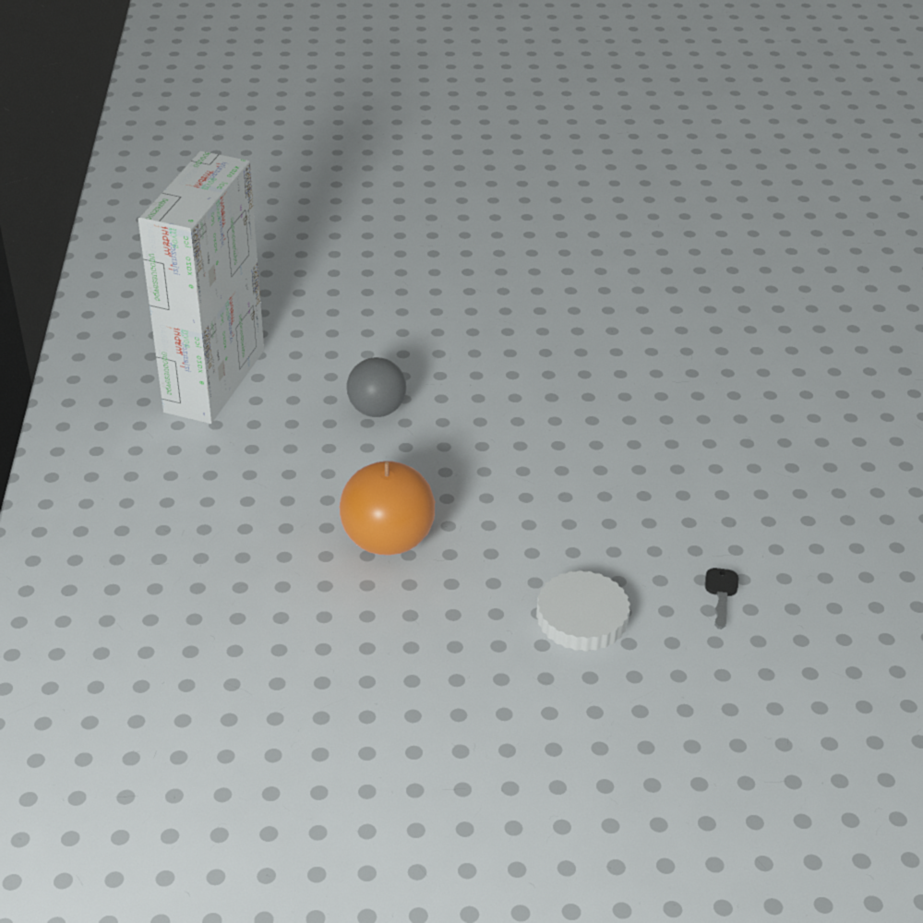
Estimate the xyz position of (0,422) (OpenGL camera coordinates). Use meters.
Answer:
(-0.554, 0.047, -1.914)

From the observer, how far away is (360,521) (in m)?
1.007

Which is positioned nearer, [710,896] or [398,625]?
[710,896]

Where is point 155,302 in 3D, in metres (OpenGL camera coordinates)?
(-0.207, 0.108, -1.078)

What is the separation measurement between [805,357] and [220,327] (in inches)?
17.38

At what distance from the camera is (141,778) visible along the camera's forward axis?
901mm

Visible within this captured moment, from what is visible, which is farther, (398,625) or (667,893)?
(398,625)

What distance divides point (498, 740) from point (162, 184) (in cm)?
66.5

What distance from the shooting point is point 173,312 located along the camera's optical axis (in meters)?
1.078

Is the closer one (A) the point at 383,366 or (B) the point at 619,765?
(B) the point at 619,765

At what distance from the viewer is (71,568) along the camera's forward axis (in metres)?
1.025

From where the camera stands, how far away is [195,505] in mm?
1072

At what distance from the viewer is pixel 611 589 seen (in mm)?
1005

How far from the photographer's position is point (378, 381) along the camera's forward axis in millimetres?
1116

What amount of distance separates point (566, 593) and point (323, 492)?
7.50 inches

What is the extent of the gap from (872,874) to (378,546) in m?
0.357

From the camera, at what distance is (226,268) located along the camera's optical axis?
1.097 m
